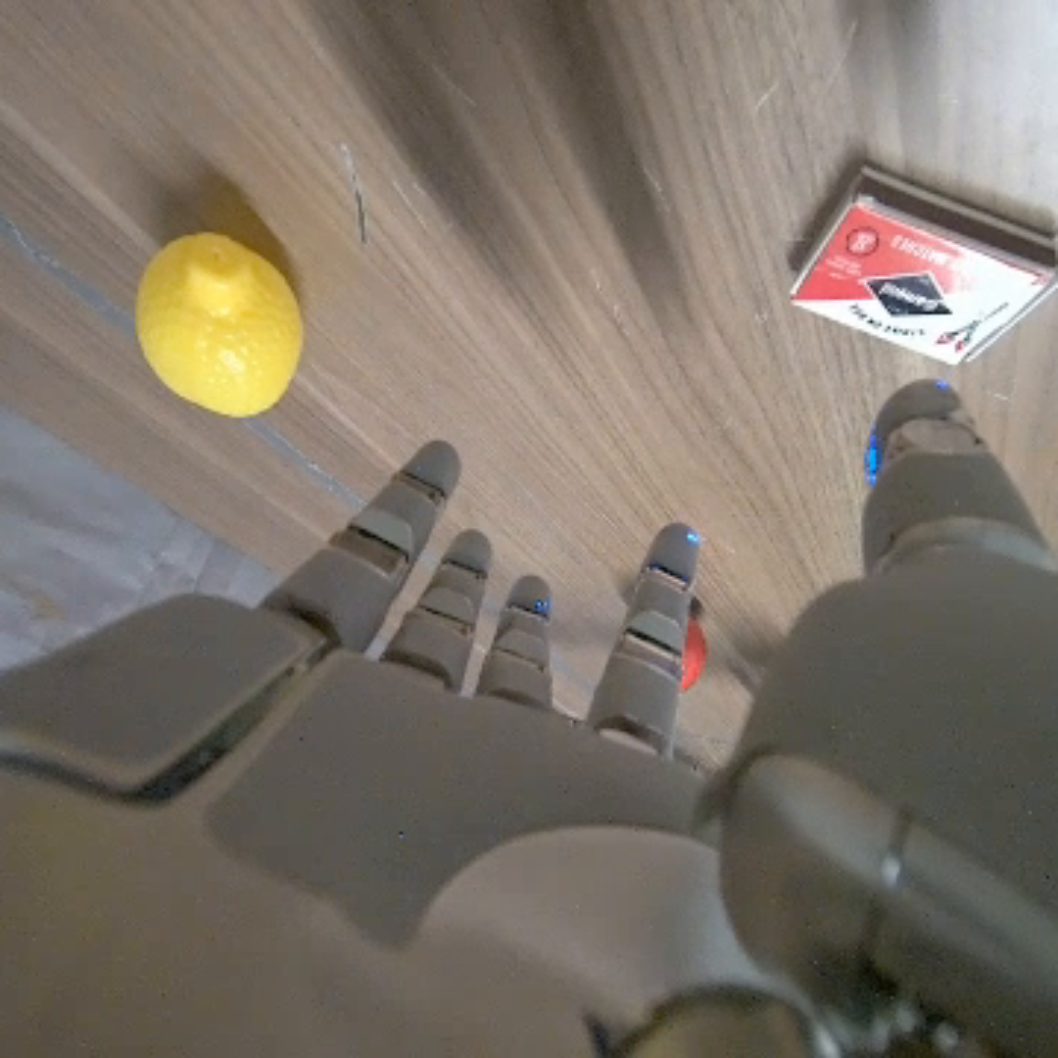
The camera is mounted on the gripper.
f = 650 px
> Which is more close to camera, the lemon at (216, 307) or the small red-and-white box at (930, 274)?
The small red-and-white box.
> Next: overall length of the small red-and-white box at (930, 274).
About 5.7 centimeters.
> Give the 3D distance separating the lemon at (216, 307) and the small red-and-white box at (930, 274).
About 23.0 centimeters.
